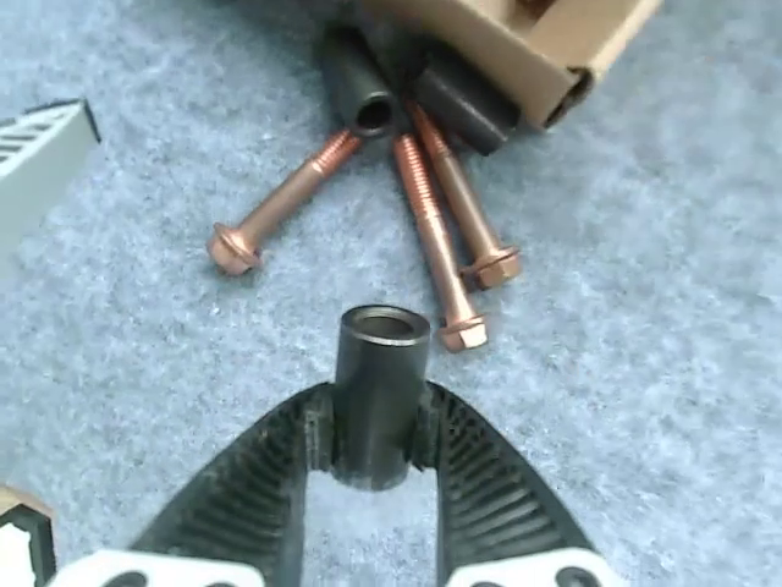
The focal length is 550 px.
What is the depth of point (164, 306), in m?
0.20
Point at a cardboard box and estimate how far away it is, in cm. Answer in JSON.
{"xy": [584, 36], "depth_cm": 14.4}
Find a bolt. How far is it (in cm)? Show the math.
Location: (232, 247)
Endpoints: (214, 261), (339, 167)
Size in pixels = √((339 - 214)² + (261 - 167)²) = 156 px
Physical size ≈ 5.2 cm
Depth = focal length · physical size / size in pixels = 550 · 5.2 / 156 = 18.3 cm
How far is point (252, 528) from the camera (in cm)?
8.1
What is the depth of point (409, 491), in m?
0.20
